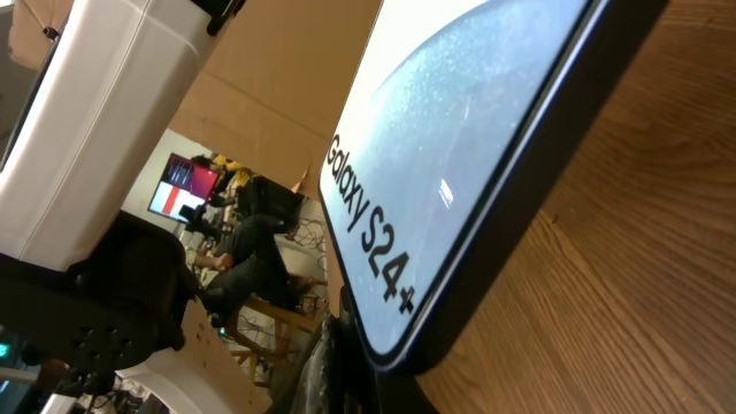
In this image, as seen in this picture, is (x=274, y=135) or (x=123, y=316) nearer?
(x=123, y=316)

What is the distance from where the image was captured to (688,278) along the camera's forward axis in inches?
10.48

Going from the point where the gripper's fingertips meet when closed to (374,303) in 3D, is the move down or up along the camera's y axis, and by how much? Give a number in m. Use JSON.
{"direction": "up", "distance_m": 0.018}

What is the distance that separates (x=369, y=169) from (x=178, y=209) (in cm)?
252.6

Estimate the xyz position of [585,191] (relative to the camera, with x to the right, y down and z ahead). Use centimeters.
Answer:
(21.6, -1.3, 36.3)

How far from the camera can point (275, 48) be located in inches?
26.48

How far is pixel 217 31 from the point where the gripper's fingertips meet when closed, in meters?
0.163

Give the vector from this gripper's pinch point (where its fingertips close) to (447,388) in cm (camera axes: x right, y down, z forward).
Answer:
(9.1, 16.5, 31.0)

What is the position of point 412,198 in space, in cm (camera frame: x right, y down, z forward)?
(0.8, -0.1, 6.2)

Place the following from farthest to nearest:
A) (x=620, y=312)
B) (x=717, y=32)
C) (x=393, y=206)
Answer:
(x=717, y=32), (x=620, y=312), (x=393, y=206)

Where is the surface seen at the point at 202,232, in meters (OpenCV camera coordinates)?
(-0.934, 0.161, 2.148)

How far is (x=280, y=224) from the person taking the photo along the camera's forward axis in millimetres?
3409

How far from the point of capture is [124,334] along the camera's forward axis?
0.240 meters

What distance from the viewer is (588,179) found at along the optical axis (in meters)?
0.366

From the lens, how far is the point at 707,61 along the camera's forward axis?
31.8cm

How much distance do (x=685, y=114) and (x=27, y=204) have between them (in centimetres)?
47.6

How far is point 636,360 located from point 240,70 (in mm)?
697

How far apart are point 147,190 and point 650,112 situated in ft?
8.703

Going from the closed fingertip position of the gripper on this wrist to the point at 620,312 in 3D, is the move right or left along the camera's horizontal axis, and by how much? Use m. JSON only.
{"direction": "right", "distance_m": 0.203}

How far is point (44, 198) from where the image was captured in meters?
0.199

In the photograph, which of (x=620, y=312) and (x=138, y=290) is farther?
(x=620, y=312)

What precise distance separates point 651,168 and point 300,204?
327.1cm

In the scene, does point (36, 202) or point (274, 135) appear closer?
point (36, 202)

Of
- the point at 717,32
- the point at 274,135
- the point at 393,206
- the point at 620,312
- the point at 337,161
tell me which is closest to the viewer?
the point at 393,206

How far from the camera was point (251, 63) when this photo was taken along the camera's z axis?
680mm

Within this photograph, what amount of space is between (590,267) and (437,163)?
0.335 metres

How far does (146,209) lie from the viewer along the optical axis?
2360 mm
